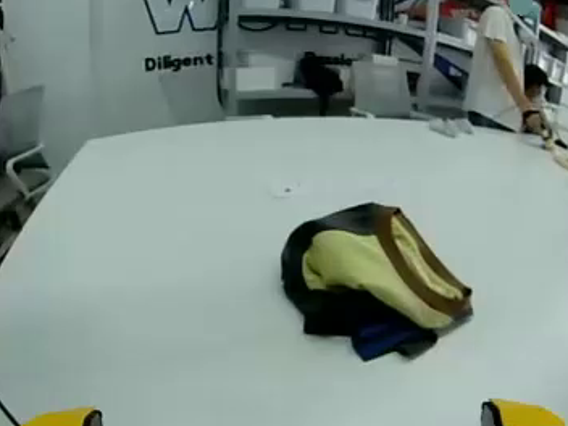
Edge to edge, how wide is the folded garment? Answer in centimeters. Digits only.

17.4

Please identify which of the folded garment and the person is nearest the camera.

folded garment

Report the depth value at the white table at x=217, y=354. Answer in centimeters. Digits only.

29.4

